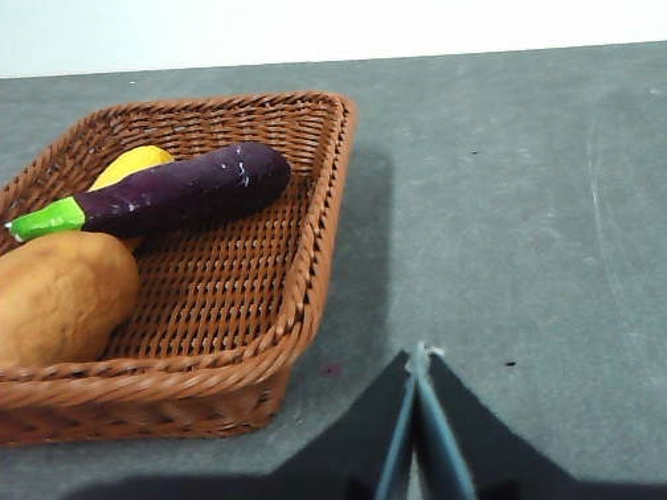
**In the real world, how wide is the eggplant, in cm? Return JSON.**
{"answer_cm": 3.5}

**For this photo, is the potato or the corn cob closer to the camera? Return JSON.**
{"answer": "potato"}

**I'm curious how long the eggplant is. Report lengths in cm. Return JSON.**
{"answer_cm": 16.4}

